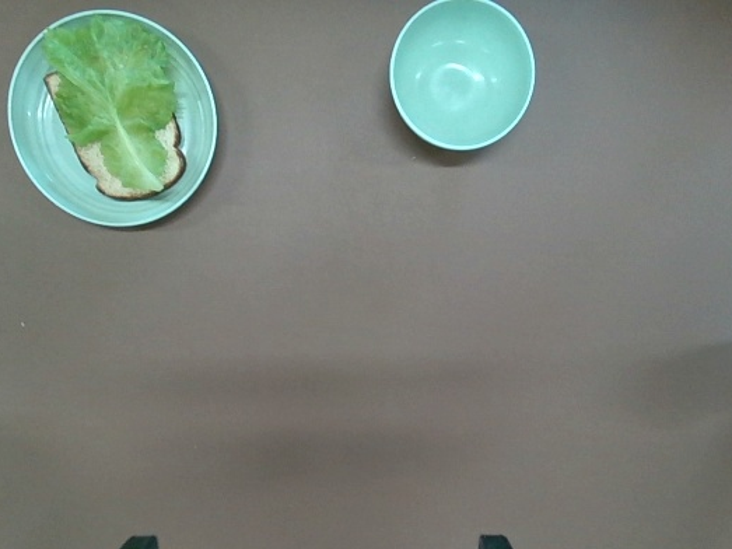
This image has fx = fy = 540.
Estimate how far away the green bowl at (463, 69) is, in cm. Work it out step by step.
Real size ≈ 13.5 cm
Edges: (389, 75), (533, 75)
Size in the image = 533 - 389 = 144 px
Distance from the camera = focal length · real size / size in the image = 540 · 13.5 / 144 = 50.6 cm
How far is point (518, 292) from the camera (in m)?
0.583
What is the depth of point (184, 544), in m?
0.620
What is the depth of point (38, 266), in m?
0.565
